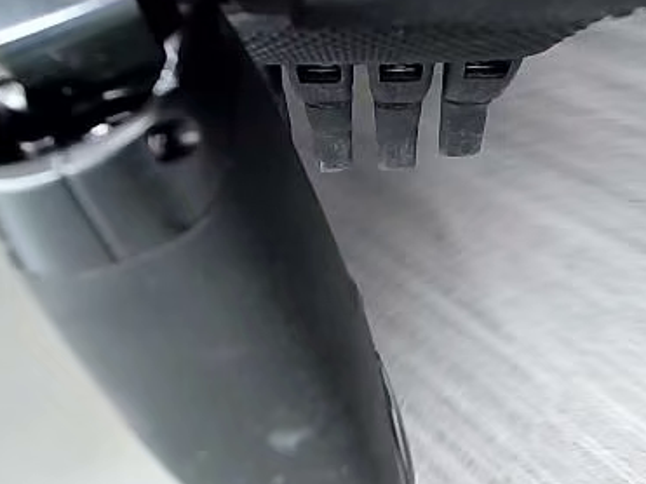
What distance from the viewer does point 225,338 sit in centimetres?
6.2

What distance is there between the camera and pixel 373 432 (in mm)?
86

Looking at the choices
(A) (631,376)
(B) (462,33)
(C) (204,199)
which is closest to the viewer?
(C) (204,199)

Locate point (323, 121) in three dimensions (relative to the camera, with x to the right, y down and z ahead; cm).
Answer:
(0.0, -3.7, 15.6)

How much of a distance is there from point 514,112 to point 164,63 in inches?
25.19

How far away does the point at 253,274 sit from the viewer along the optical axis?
0.062m

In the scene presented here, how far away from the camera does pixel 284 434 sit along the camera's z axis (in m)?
0.073

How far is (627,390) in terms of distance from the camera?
20.72 inches

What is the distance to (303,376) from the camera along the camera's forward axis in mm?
71

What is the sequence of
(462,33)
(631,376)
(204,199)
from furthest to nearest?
(631,376) → (462,33) → (204,199)

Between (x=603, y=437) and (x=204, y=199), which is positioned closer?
(x=204, y=199)

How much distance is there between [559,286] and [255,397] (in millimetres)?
575

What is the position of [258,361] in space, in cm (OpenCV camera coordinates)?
(-0.8, 1.4, 6.6)

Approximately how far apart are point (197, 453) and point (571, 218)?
0.586m

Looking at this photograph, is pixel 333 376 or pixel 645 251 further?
pixel 645 251

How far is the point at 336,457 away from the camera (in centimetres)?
8.0

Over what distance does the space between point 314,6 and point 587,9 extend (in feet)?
0.108

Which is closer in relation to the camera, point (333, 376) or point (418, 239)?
point (333, 376)

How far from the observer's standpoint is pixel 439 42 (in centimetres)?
8.3

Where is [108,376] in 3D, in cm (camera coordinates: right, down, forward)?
(-2.5, 1.6, 6.5)

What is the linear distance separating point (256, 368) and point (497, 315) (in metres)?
0.588

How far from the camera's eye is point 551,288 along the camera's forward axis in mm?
579
